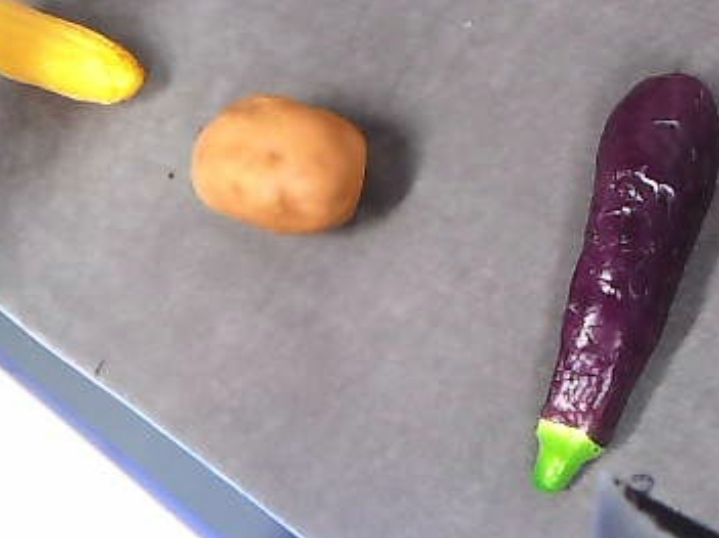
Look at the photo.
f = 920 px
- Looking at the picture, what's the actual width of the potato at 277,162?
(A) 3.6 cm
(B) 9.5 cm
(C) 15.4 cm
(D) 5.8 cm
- (D) 5.8 cm
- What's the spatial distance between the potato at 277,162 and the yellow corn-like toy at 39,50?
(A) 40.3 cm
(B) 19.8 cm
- (B) 19.8 cm
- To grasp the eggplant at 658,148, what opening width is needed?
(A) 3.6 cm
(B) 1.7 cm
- (A) 3.6 cm
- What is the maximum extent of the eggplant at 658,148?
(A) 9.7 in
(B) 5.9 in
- (B) 5.9 in
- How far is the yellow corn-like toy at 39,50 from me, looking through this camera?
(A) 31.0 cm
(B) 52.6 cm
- (B) 52.6 cm
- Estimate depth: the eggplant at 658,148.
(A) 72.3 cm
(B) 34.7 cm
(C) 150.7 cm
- (B) 34.7 cm
